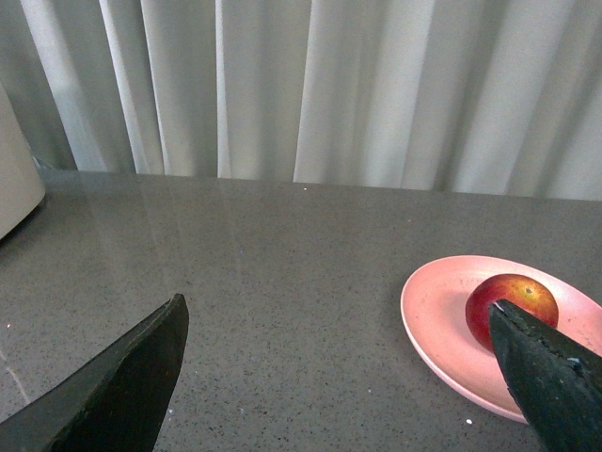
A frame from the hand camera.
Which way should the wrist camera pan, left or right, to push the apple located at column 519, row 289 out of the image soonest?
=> Left.
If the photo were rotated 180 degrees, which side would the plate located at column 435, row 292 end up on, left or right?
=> Left.
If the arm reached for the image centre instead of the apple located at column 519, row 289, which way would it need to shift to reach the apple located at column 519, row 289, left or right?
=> Right.
